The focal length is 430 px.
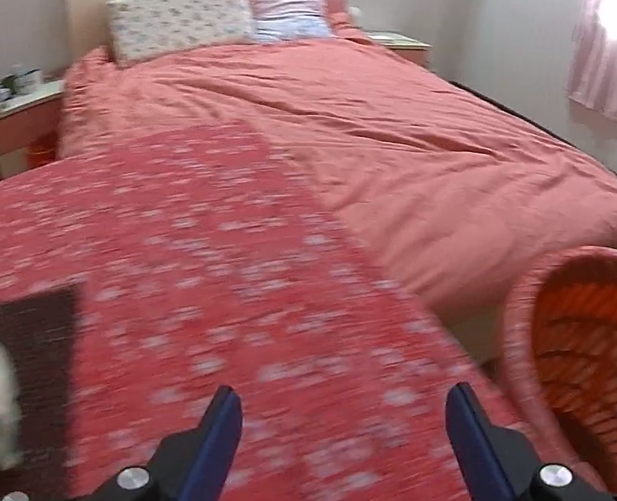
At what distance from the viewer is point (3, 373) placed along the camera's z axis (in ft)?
0.533

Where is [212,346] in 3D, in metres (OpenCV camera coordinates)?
(-0.051, 0.049, 0.217)

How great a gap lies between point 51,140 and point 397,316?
186.3 cm

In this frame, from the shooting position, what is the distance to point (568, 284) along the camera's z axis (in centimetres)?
30.9

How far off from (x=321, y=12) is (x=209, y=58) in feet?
2.366

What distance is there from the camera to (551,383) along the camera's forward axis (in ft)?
1.271

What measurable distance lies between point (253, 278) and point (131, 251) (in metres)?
0.092

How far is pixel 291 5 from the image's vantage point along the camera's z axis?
1.897 meters

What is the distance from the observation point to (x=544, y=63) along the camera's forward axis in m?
2.171

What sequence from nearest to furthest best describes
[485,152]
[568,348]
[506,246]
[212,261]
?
[212,261] → [568,348] → [506,246] → [485,152]

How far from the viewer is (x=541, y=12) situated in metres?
2.055

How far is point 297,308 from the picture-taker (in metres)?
0.240

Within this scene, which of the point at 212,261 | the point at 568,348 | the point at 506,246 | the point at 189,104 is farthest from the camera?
the point at 189,104

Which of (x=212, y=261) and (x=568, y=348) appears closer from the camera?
(x=212, y=261)

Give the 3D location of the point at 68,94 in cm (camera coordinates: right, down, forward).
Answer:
(-92.6, -61.3, 138.1)

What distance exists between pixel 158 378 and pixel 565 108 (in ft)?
8.817

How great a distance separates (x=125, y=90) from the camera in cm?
132.9

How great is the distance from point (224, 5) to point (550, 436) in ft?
6.805

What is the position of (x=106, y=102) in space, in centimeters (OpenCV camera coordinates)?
(-67.0, -49.7, 124.0)

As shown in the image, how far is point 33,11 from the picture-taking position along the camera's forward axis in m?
1.486

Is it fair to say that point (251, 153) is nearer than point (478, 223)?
Yes

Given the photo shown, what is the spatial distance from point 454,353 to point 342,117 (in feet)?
3.378
